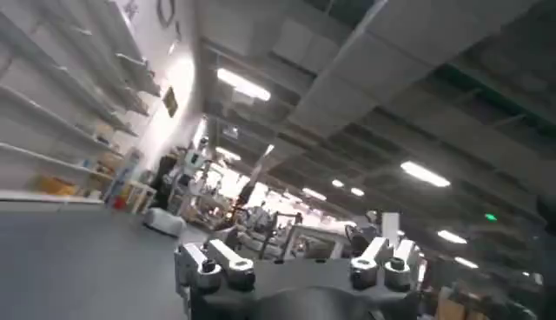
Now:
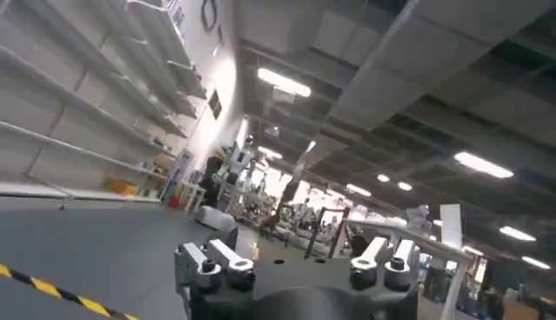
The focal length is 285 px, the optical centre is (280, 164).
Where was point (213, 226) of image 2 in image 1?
[162, 230]
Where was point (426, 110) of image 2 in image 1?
[378, 120]
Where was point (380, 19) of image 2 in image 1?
[338, 31]
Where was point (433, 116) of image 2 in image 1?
[383, 127]
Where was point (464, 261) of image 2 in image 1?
hidden
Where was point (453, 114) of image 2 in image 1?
[401, 126]
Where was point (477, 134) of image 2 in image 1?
[421, 146]
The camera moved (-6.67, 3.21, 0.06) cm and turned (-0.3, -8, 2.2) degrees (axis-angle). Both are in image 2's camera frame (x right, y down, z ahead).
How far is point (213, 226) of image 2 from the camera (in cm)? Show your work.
Match in image 1: (162, 230)
Lens distortion: small
Without the rotation = (162, 230) rotated by (0.3, 8, -2.2) degrees = (209, 229)
Parallax in x = 209 - 213 = -4 px, too small to triangulate
Estimated depth ≈ 322.4 cm
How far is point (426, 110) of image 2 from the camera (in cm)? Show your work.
Match in image 1: (378, 120)
Lens distortion: small
Without the rotation = (378, 120) rotated by (0.3, 8, -2.2) degrees = (423, 111)
Parallax in x = 423 - 426 = -3 px, too small to triangulate
Estimated depth ≈ 428.0 cm
